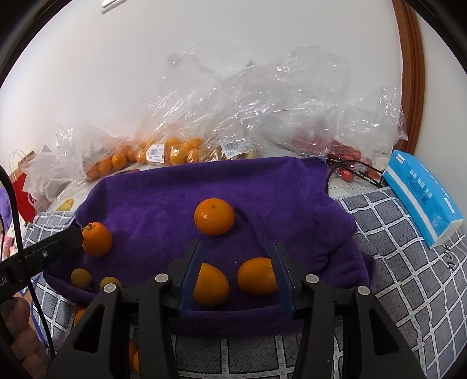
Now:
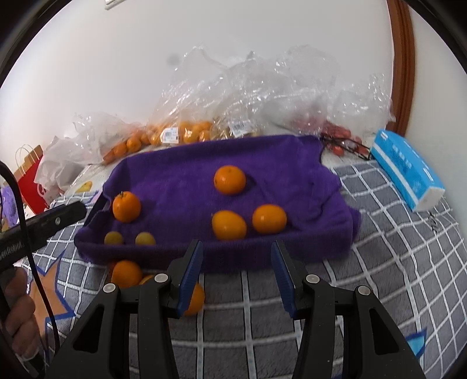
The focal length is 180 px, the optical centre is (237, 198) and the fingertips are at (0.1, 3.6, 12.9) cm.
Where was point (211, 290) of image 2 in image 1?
[185, 356]
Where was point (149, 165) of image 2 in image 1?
[129, 188]
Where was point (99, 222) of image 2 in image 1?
[67, 255]
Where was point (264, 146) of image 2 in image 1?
[261, 171]
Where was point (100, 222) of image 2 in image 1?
[69, 254]
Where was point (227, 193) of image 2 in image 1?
[209, 233]
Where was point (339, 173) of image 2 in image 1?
[350, 206]
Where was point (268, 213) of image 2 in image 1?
[257, 269]
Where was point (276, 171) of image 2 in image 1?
[274, 204]
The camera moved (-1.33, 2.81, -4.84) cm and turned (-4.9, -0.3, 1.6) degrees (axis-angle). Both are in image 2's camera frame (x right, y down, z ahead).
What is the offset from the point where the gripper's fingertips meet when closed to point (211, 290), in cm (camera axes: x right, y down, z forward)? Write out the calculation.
In image 1: (185, 356)
Lens distortion: too large to triangulate
Depth ≈ 15.4 cm
Right of the camera ≈ -2.4 cm
Down from the camera ≈ 8.7 cm
Offset = (right, down, depth) - fingertips = (-2.4, 8.7, 15.4) - (0.1, 3.6, 12.9) = (-2.5, 5.1, 2.5) cm
Between the fingers? no
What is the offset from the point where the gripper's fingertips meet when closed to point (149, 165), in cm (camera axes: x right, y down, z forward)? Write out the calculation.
In image 1: (129, 188)
Lens distortion: too large to triangulate
Depth ≈ 29.8 cm
Right of the camera ≈ -15.9 cm
Down from the camera ≈ -6.1 cm
Offset = (right, down, depth) - fingertips = (-15.9, -6.1, 29.8) - (0.1, 3.6, 12.9) = (-16.0, -9.7, 16.9) cm
Between the fingers? no
